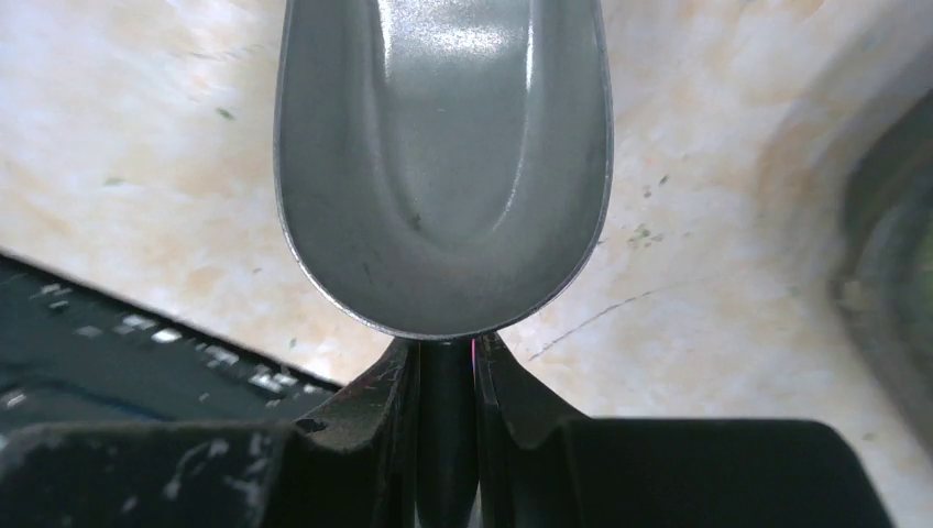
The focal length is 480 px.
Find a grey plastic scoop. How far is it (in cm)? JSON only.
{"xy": [445, 112], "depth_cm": 14.3}
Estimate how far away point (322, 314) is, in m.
0.261
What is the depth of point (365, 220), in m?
0.134
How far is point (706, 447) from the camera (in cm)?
3.3
